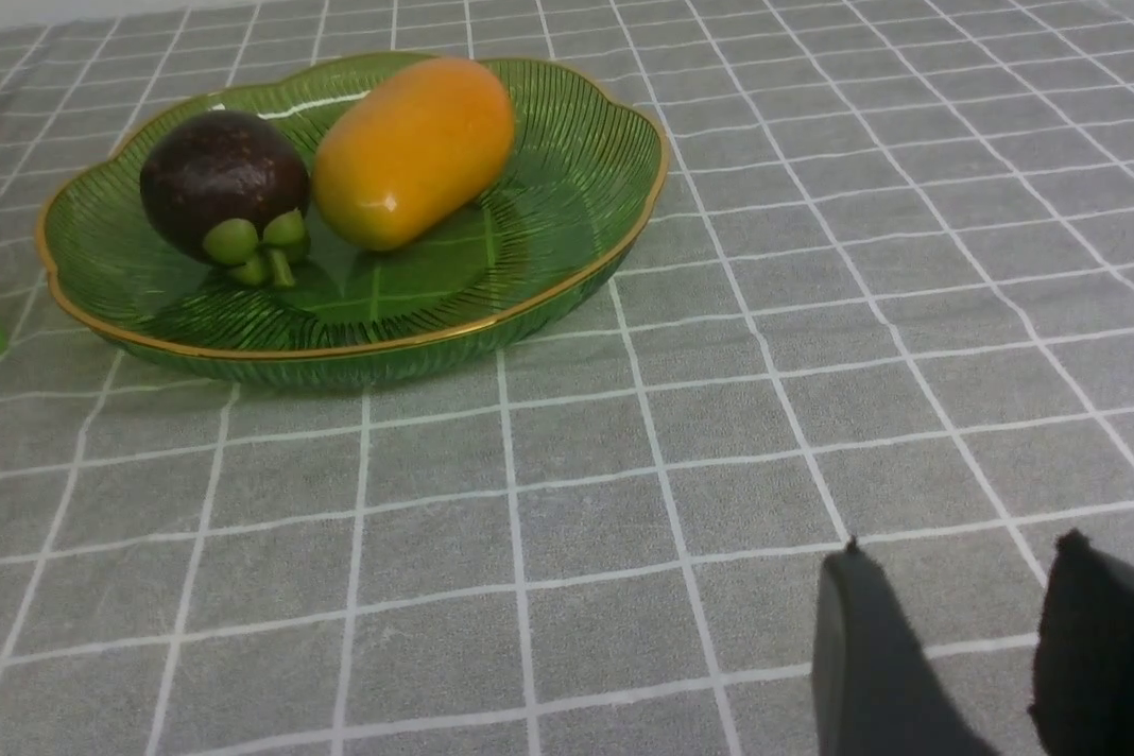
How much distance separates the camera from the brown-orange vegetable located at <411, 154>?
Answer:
Roughly 386 millimetres.
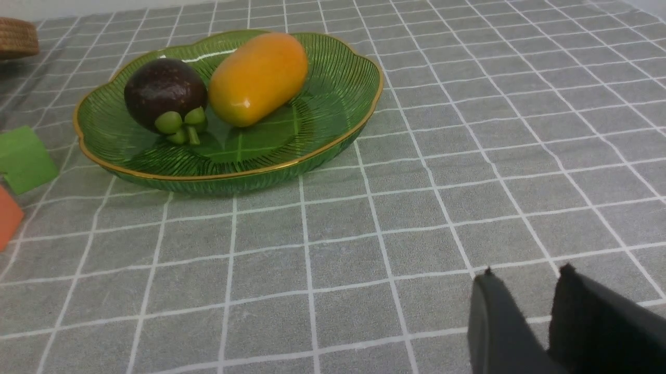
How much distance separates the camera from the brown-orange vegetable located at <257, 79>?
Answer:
Roughly 386 millimetres.
